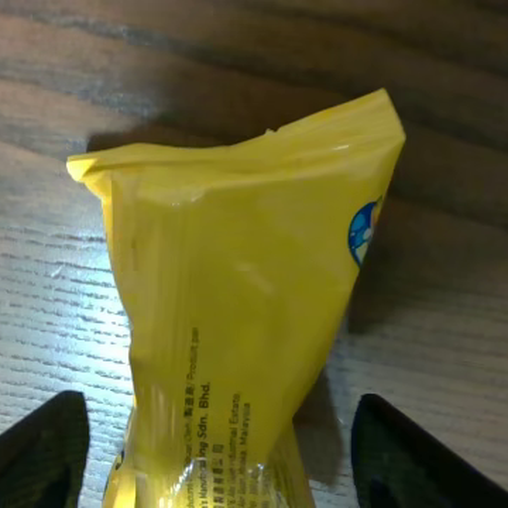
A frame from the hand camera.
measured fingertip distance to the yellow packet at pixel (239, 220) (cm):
4.4
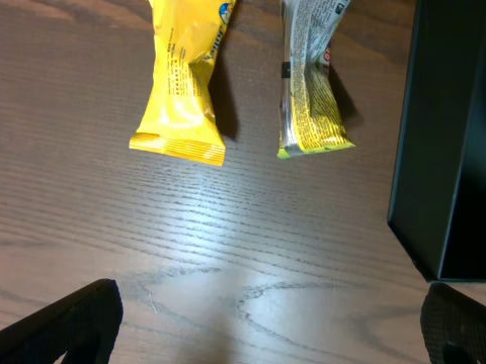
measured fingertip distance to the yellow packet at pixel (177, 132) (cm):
14.9
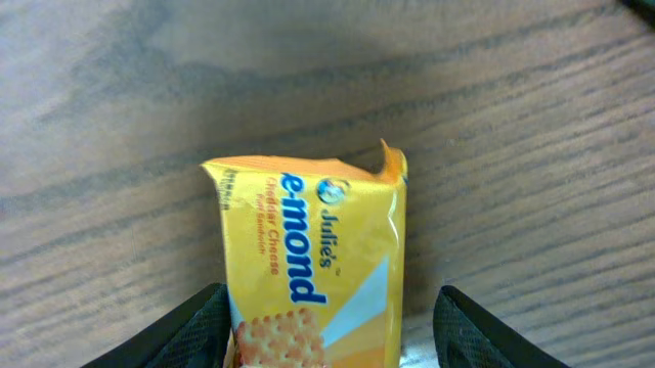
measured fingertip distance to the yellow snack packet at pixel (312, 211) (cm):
3.2
